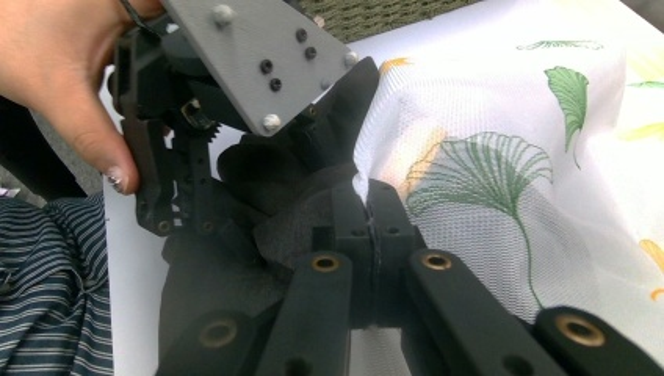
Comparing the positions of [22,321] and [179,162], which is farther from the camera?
[22,321]

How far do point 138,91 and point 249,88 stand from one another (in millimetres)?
52

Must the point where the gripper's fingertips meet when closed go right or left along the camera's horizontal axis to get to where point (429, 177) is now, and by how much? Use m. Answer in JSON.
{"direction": "right", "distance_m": 0.037}

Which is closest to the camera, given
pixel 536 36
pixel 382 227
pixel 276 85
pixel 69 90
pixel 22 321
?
pixel 382 227

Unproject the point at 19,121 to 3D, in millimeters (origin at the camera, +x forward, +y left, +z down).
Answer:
(413, 381, -81)

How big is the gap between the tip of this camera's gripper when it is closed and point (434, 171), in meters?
0.064

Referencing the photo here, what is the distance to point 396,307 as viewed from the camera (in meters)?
0.081

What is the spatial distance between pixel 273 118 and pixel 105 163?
8.4cm

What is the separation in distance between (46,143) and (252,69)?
501 mm

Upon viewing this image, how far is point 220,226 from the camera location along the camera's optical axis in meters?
0.180

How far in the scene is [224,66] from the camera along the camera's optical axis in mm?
115

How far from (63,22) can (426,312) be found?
18.6cm

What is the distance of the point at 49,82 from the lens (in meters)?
0.150

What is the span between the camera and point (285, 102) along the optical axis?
13.1cm

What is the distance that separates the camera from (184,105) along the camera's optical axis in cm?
15.1

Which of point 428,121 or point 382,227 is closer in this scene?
point 382,227

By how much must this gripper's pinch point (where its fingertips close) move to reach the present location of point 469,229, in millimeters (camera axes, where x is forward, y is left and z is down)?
(40, -53, 12)

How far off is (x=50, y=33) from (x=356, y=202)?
0.156 m

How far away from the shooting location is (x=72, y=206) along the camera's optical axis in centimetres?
39.3

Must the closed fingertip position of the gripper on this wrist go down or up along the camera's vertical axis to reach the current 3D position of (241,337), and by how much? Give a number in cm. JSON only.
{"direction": "down", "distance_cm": 1.7}

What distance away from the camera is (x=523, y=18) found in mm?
373

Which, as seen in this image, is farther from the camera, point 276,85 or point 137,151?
point 137,151

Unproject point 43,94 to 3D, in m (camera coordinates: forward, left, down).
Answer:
(0.151, 0.129, -0.042)

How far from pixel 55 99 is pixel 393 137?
152 millimetres

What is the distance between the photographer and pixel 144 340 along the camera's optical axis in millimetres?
228

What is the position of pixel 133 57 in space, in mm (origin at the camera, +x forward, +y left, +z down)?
(138, 81, -53)

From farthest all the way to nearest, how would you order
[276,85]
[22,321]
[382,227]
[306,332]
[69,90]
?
[22,321]
[69,90]
[276,85]
[382,227]
[306,332]
